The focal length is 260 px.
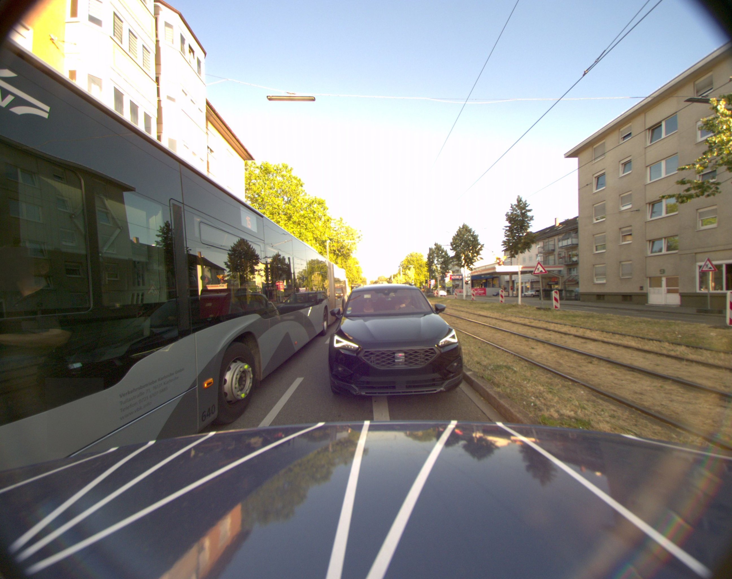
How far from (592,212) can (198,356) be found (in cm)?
3126

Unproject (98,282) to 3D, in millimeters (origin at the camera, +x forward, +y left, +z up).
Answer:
(1595, 1671, 62)

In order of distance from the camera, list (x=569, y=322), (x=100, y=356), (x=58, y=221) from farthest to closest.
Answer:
(x=569, y=322), (x=100, y=356), (x=58, y=221)

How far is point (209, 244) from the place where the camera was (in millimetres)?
2745

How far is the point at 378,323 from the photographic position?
4138 millimetres

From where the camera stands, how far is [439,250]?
3708 cm

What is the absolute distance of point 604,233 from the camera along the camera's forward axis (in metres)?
22.3

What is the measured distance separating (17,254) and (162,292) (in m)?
0.88

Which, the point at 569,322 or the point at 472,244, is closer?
the point at 569,322

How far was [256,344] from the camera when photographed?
365 centimetres

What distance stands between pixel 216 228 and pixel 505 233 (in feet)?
60.2

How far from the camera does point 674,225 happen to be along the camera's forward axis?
17.2m

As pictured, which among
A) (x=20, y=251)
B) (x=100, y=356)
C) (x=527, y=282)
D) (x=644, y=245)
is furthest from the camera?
(x=527, y=282)

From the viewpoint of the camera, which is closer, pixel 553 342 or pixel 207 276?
pixel 207 276

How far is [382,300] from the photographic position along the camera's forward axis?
475 centimetres

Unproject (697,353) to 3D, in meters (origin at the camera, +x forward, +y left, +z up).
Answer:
(5.93, -7.61, -1.42)

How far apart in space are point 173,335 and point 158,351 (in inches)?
7.1

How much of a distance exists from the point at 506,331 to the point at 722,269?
16.6 meters

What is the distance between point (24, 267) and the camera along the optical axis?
1.30 meters

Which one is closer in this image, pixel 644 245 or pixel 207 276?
pixel 207 276

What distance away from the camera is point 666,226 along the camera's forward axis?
1766 centimetres

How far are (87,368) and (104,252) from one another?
751 millimetres

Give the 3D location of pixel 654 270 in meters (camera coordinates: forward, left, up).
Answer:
(18.40, -20.57, 1.52)
